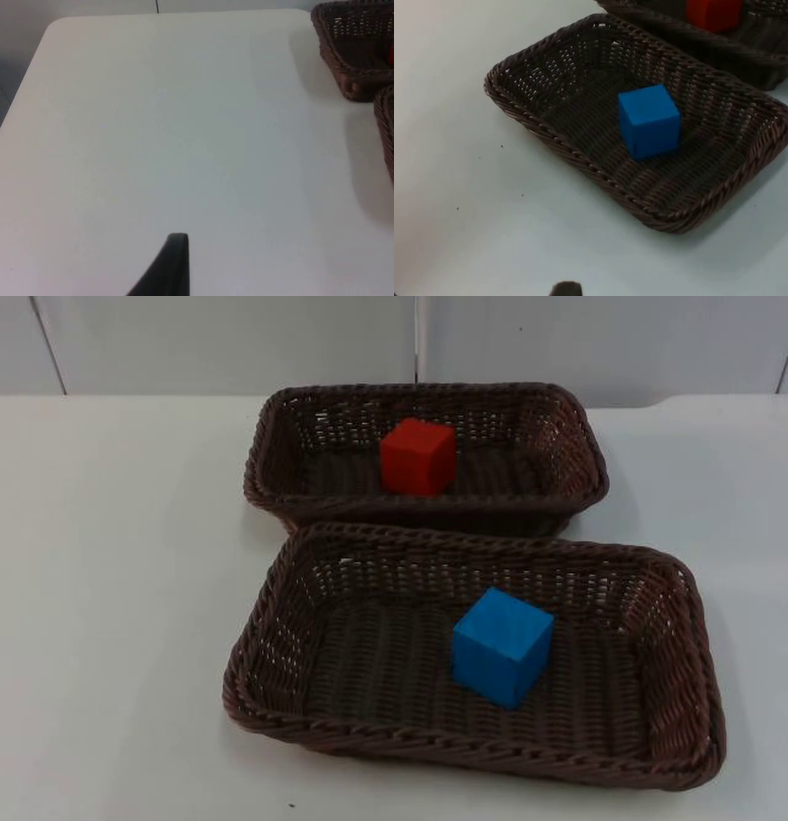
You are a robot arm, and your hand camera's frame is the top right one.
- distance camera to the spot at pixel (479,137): 572 millimetres
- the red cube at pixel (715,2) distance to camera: 615 millimetres
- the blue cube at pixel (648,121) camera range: 478 millimetres
